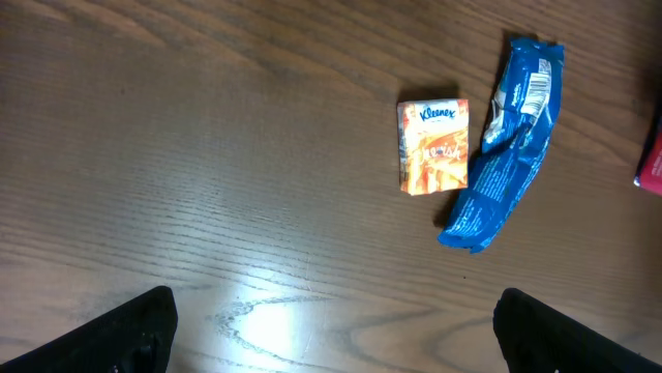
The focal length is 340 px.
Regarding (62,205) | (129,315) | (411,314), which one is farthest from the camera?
(411,314)

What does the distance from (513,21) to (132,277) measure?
0.39 metres

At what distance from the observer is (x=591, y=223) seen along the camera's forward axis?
0.35 metres

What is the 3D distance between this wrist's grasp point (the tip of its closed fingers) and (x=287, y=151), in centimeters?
19.4

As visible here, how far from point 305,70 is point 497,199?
191 millimetres

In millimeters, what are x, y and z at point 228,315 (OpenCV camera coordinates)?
(-94, 113, 296)

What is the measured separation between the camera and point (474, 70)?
0.29 meters

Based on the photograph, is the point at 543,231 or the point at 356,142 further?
the point at 543,231

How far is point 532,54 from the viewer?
0.26 meters

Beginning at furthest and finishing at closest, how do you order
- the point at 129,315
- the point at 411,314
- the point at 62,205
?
the point at 411,314 → the point at 62,205 → the point at 129,315

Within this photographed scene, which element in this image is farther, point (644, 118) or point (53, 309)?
point (644, 118)

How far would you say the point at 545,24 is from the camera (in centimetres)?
29.3

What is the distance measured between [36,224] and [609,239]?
53.6cm

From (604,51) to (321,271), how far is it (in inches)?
13.12

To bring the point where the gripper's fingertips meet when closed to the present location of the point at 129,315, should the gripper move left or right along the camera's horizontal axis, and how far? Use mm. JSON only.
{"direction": "left", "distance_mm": 46}

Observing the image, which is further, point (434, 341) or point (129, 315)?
point (434, 341)

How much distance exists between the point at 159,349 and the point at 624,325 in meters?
0.51

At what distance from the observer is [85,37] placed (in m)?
0.23

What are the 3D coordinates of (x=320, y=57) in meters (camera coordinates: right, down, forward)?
(-0.011, -0.102, 0.263)

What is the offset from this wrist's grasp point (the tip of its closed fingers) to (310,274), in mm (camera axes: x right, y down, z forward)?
(-20, 44, 207)

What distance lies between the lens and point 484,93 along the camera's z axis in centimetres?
29.6

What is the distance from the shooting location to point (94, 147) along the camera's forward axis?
247 millimetres

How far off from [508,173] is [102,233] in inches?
13.08

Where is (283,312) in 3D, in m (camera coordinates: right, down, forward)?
(-0.046, 0.114, 0.306)

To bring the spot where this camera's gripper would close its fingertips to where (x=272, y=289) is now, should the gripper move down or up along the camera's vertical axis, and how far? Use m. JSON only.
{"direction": "down", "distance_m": 0.057}

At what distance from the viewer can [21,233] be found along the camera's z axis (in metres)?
0.25

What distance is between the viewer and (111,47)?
0.23m
